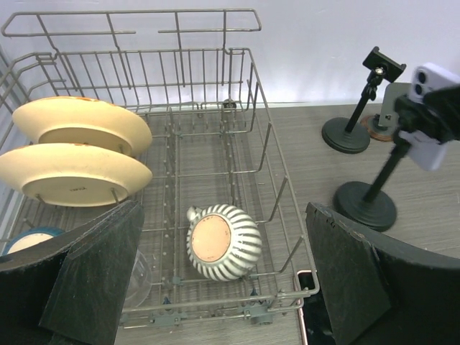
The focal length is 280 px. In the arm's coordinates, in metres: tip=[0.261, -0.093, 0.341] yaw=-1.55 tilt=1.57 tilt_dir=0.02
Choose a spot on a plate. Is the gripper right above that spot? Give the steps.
Plate: at (62, 118)
Going straight down, the gripper lands at: (216, 300)
Offset right in the image ~ -0.214 m
Offset up in the image ~ 0.223 m
Image right, in the arm's axes = (cos(yaw), sin(yaw)) = (cos(-1.55), sin(-1.55)) = (0.021, -1.000)
Image up, in the arm's axes = (-sin(yaw), cos(yaw)) = (1.000, 0.021)
Move = offset right * image right + offset up * image up = -0.214 * (0.021, -1.000) + 0.223 * (1.000, 0.021) = (0.219, 0.219) m
Target = tip + move = (0.261, -0.093) + (0.219, 0.219) = (0.480, 0.126) m
Distance to move = sqrt(0.219**2 + 0.219**2) = 0.310 m
Lined up (within 0.02 m)? 0.310 >= 0.02, so no
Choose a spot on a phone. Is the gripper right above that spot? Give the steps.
Phone: at (427, 151)
Going straight down, the gripper lands at: (216, 300)
Offset right in the image ~ 0.283 m
Offset up in the image ~ 0.183 m
Image right, in the arm's axes = (cos(yaw), sin(yaw)) = (cos(-1.55), sin(-1.55)) = (0.021, -1.000)
Image up, in the arm's axes = (-sin(yaw), cos(yaw)) = (1.000, 0.021)
Move = offset right * image right + offset up * image up = 0.283 * (0.021, -1.000) + 0.183 * (1.000, 0.021) = (0.189, -0.279) m
Target = tip + move = (0.261, -0.093) + (0.189, -0.279) = (0.450, -0.372) m
Distance to move = sqrt(0.189**2 + (-0.279)**2) = 0.337 m
Lined up (within 0.02 m)? 0.337 >= 0.02, so no
